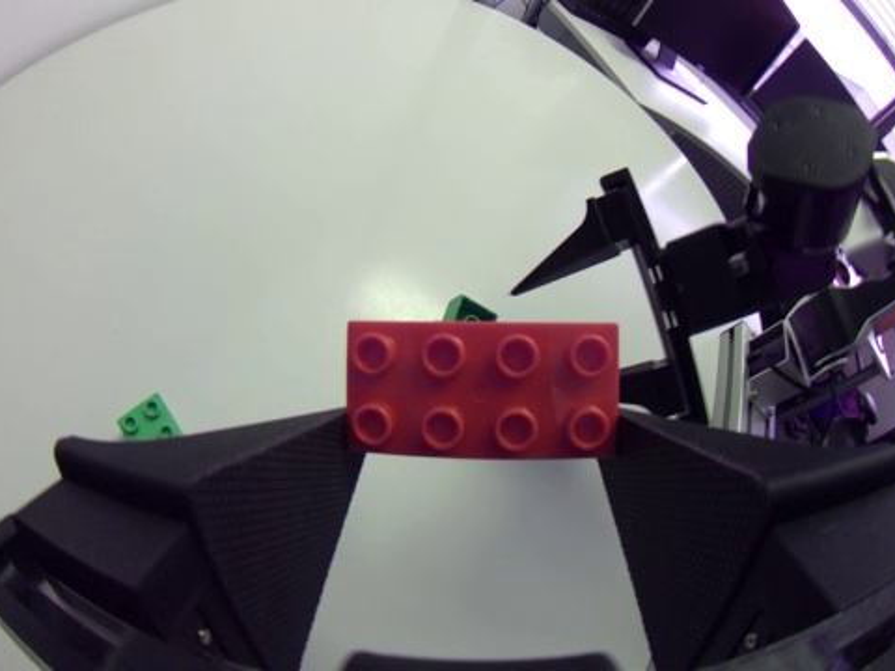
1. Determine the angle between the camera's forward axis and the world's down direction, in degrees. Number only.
34
